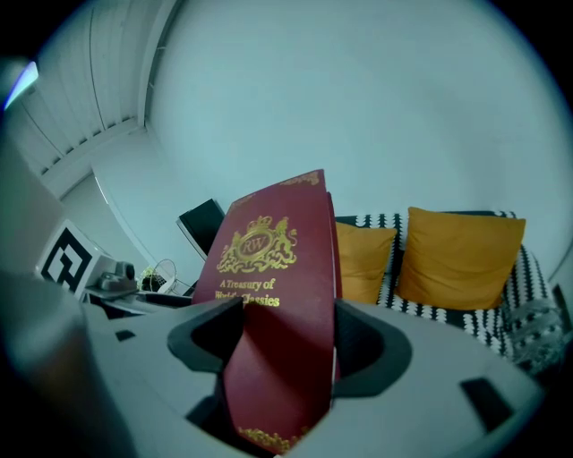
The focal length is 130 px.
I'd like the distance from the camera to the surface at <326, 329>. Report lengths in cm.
Approximately 6.6 centimetres
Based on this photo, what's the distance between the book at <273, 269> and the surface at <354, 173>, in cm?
Approximately 59.2 centimetres
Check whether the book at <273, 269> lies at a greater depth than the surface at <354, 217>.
No
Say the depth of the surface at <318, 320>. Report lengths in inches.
Approximately 2.8 inches
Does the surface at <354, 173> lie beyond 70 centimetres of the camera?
No
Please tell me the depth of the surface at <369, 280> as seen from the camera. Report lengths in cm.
Approximately 45.7 centimetres
